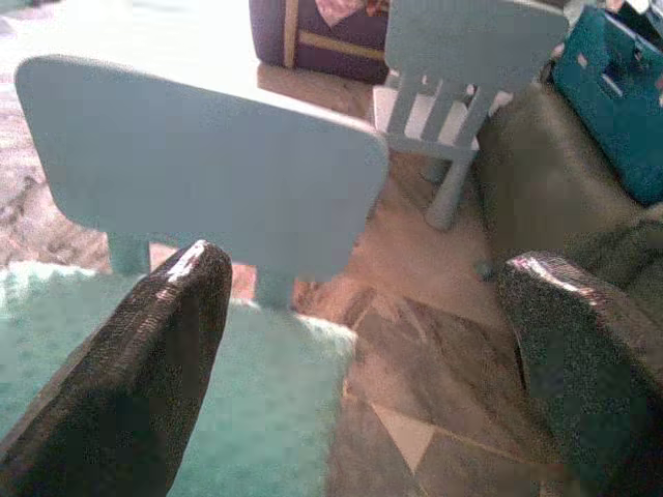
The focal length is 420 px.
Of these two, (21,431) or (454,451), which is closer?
(21,431)

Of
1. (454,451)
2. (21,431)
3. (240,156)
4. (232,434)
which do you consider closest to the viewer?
(21,431)

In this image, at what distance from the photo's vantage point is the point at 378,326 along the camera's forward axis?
3.388 feet

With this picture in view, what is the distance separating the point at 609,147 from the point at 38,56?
935 millimetres

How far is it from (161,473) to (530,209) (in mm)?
973

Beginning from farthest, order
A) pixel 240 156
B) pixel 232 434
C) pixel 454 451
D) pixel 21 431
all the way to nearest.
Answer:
pixel 454 451 → pixel 240 156 → pixel 232 434 → pixel 21 431

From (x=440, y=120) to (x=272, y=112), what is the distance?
2.543 feet

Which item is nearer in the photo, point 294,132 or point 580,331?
point 580,331

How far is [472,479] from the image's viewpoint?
824 millimetres

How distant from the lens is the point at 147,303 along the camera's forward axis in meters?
0.07

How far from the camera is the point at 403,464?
825 millimetres

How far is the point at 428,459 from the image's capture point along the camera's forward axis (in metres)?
0.84

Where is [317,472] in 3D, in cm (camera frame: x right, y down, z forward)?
(-1.4, 19.7, 36.1)

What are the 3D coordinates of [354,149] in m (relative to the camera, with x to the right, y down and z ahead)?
(0.021, -0.091, 0.405)

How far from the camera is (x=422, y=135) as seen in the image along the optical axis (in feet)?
3.65

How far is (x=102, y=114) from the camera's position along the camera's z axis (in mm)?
413

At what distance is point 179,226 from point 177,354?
1.412 ft

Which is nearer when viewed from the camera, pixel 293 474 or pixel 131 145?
pixel 293 474

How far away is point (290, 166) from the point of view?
1.377ft

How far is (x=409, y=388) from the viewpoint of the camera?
931 millimetres

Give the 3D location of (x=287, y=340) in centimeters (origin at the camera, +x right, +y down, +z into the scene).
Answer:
(-4.8, 10.1, 44.1)

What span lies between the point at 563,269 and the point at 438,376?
94.8 cm

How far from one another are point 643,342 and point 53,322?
0.46m
